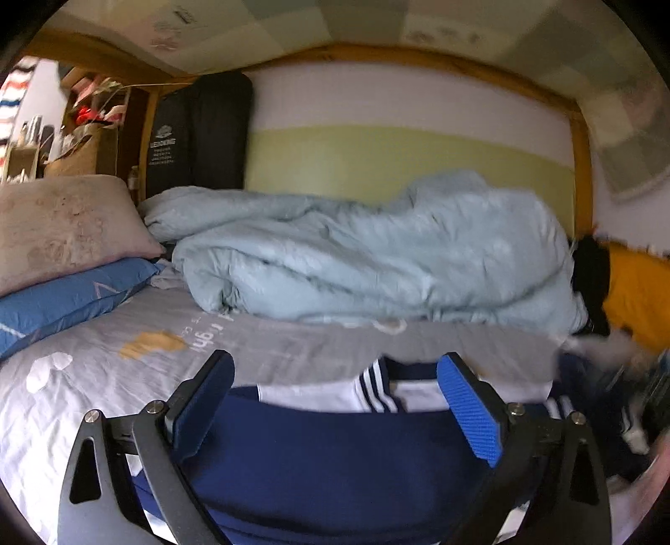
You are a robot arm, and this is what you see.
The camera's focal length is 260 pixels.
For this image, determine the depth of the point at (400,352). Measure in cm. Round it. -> The estimated depth of the point at (400,352) from the camera is 43 cm.
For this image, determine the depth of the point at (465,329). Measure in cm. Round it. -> The estimated depth of the point at (465,329) from the camera is 50 cm.
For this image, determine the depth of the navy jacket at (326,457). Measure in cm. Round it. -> The estimated depth of the navy jacket at (326,457) from the camera is 22 cm.
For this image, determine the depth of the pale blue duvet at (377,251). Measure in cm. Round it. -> The estimated depth of the pale blue duvet at (377,251) from the camera is 59 cm.
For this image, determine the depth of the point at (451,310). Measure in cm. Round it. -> The estimated depth of the point at (451,310) from the camera is 54 cm.
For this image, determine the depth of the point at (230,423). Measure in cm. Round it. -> The estimated depth of the point at (230,423) from the camera is 25 cm.
